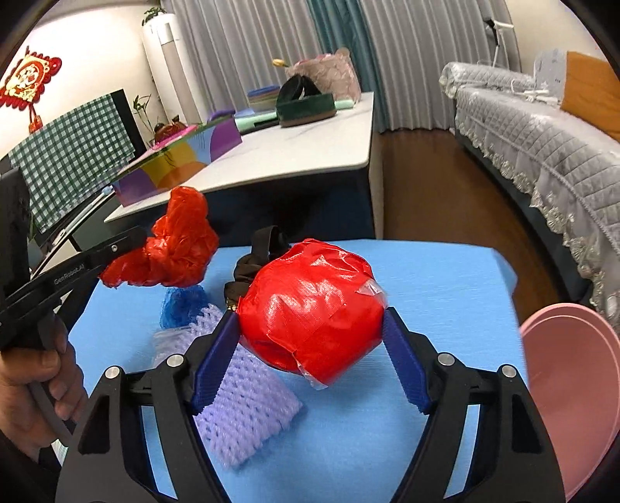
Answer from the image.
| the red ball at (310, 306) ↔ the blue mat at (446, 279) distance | 17 centimetres |
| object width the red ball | 7 centimetres |
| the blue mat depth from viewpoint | 21 centimetres |
